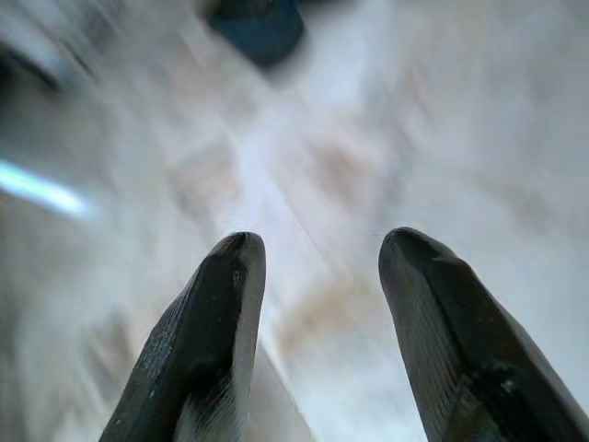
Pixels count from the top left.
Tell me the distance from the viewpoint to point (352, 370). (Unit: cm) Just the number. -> 84.4
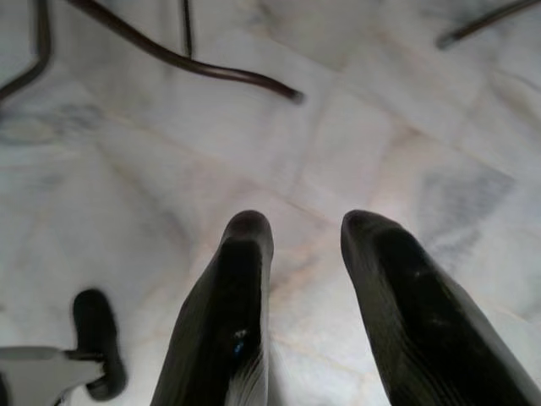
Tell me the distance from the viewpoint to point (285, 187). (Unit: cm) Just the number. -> 68.4
